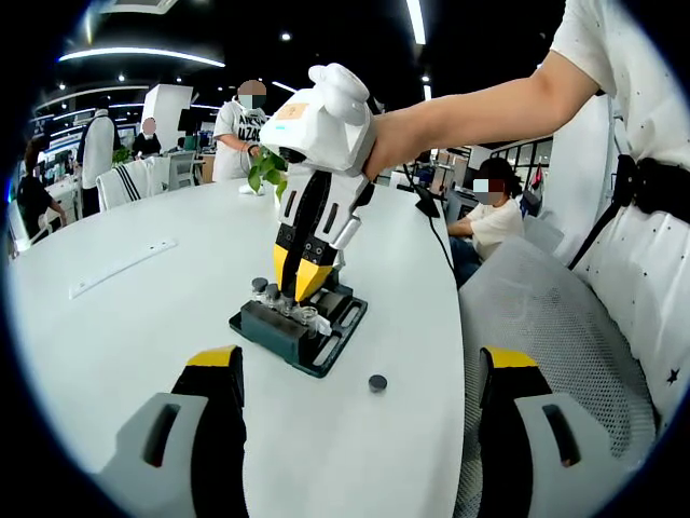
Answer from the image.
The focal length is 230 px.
[request] Assess if the spot at x=344, y=312 is at a larger distance from the camera than the spot at x=198, y=97. True or false?
[reply] False.
[request] please estimate depth for the spot at x=428, y=318
Use centimeters.
[reply] 33.5 centimeters.
[request] Which one is less deep in the scene, the spot at x=423, y=409 or the spot at x=455, y=290?
[reply] The spot at x=423, y=409.
[request] Which is further into the scene, the spot at x=248, y=357 or the spot at x=364, y=253?
[reply] The spot at x=364, y=253.
[request] Length of the straight line joining the spot at x=364, y=253 and the spot at x=455, y=290 (centimeters)?
[reply] 21.9 centimeters.
